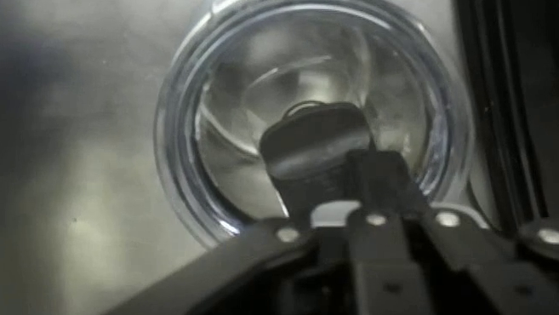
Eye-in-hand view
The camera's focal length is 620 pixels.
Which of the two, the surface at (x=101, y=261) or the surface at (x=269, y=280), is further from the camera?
surface at (x=101, y=261)
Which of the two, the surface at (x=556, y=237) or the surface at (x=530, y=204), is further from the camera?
surface at (x=530, y=204)
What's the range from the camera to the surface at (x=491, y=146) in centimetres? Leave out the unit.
29.4
